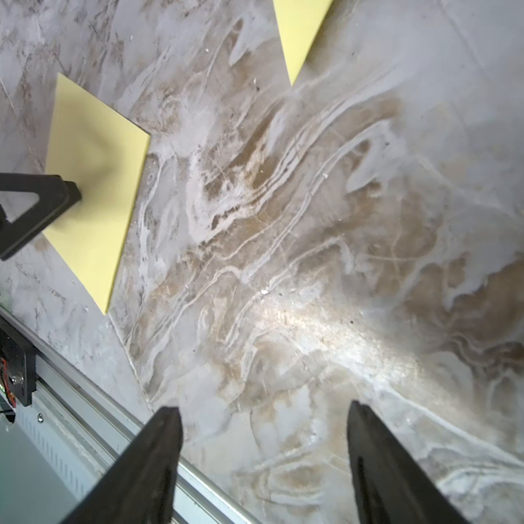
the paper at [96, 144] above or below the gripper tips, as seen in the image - above
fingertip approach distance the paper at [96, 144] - 19 centimeters
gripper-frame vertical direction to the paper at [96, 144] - up
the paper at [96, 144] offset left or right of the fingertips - 14 centimeters left
